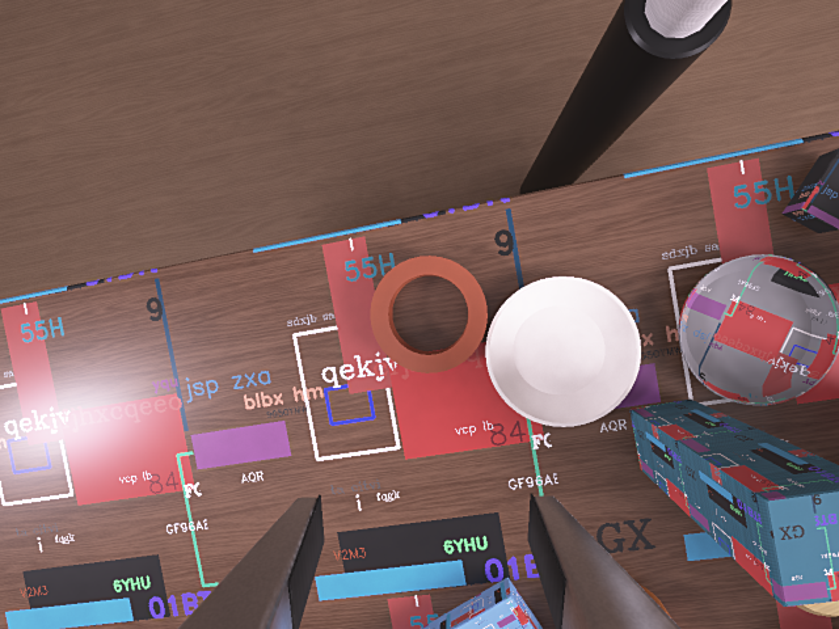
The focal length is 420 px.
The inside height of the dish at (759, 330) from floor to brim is 1.6 cm.
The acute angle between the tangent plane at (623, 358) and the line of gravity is 60°.
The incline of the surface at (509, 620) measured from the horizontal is 0°.
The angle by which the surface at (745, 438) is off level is 90°.
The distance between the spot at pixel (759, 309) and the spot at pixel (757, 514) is 22.7 cm.
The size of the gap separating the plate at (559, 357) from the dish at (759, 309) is 3.3 cm.
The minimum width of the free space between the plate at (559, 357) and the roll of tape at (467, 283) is 0.4 cm.
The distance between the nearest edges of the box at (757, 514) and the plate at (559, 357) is 1.7 cm.
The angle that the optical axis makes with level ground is 84°.
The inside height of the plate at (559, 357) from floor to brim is 1.4 cm.
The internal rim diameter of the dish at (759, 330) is 13.1 cm.
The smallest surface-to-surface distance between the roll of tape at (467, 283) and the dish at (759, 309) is 17.1 cm.
